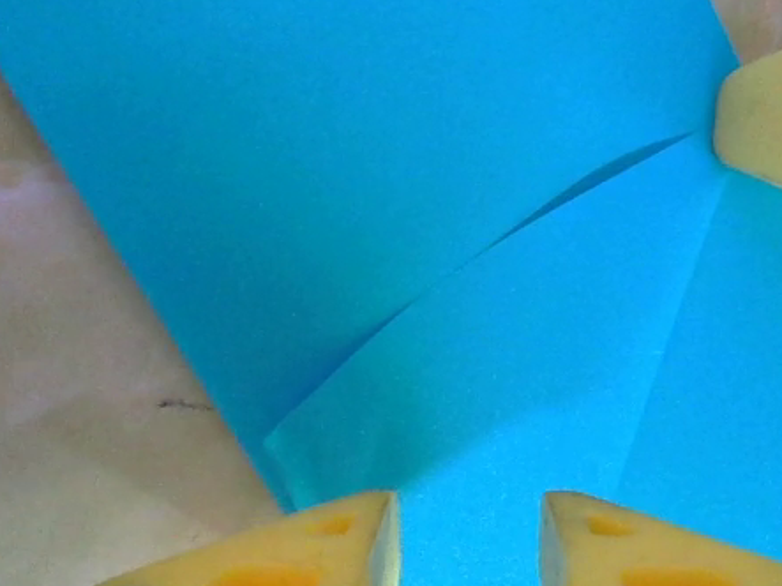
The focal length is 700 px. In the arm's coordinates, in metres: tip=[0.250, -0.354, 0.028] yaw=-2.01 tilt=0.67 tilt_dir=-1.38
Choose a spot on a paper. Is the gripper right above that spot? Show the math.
Paper: at (373, 99)
Going straight down, the gripper lands at: (419, 447)
Gap right in the image: about -0.008 m
Gap up in the image: about 0.052 m
Image right, in the arm's axes = (cos(yaw), sin(yaw)) = (cos(-2.01), sin(-2.01)) = (-0.425, -0.905)
Image up, in the arm's axes = (-sin(yaw), cos(yaw)) = (0.905, -0.425)
Move = gap right * image right + gap up * image up = -0.008 * (-0.425, -0.905) + 0.052 * (0.905, -0.425) = (0.050, -0.015) m
Target = tip + move = (0.250, -0.354) + (0.050, -0.015) = (0.300, -0.369) m
Distance to move = sqrt(0.050^2 + (-0.015)^2) = 0.052 m
Lined up (within 0.02 m)? 0.052 >= 0.02, so no
